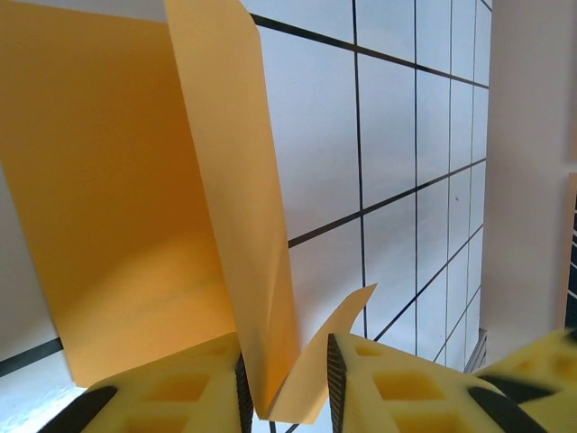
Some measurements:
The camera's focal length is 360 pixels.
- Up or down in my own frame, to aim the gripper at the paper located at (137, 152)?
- Up
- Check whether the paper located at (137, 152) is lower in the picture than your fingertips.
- Nope
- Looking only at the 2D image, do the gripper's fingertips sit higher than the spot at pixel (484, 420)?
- Yep
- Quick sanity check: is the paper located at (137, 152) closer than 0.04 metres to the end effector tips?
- Nope
